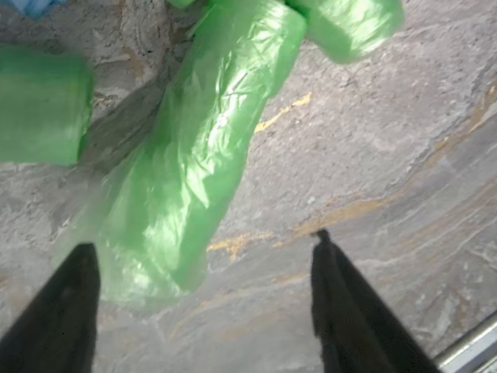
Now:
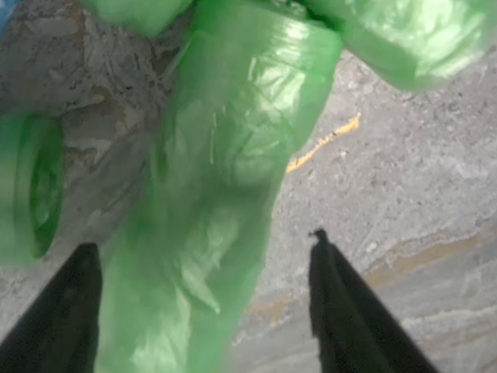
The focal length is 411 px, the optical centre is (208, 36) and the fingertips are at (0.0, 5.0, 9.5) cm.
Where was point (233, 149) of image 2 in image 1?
[232, 84]
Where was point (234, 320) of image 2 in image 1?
[213, 223]
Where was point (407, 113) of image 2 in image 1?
[343, 96]
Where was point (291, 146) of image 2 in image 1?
[269, 89]
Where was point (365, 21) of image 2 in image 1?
[322, 9]
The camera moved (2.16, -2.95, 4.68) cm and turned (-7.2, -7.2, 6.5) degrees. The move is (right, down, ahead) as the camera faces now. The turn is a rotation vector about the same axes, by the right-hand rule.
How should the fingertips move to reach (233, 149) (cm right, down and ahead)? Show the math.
In image 1: (232, 84)
Lens distortion: small
Without the rotation = (232, 84) rotated by (7.2, 7.2, -6.5) degrees = (287, 27)
Disparity in y = 27 - 149 = -122 px
Pixels from centre = 27 - 36 = -9 px
Depth = (focal length * move down - pixels from centre * move ahead) / disparity = (411 * (-2.95) - (-9) * 4.68) / (-122) = (-1212.45 - (-42.12)) / (-122) = -1170.33 / (-122) = 9.6 cm
Right of the camera = (x - centre x) * depth / focal length = (233 - 208) * 9.6 / 411 = 0.6 cm
Down from the camera = (y - centre y) * depth / focal length = (149 - 36) * 9.6 / 411 = 2.6 cm
From the fingertips = (right, down, depth) - fingertips = (0.6, 2.6, 9.6) - (0.0, 5.0, 9.5) = (0.6, -2.4, 0.1) cm
Would the fingertips close on that exact spot? no
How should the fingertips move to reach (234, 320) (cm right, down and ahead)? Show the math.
In image 1: (213, 223)
Lens distortion: small
Without the rotation = (213, 223) rotated by (7.2, 7.2, -6.5) degrees = (281, 161)
Disparity in y = 161 - 320 = -159 px
Pixels from centre = 161 - 36 = 125 px
Depth = (focal length * move down - pixels from centre * move ahead) / disparity = (411 * (-2.95) - 125 * 4.68) / (-159) = (-1212.45 - 585) / (-159) = -1797.45 / (-159) = 11.3 cm
Right of the camera ~ 0.7 cm
Down from the camera ~ 7.3 cm
From the fingertips = (right, down, depth) - fingertips = (0.7, 7.3, 11.3) - (0.0, 5.0, 9.5) = (0.7, 2.3, 1.8) cm
Would the fingertips close on that exact spot? no
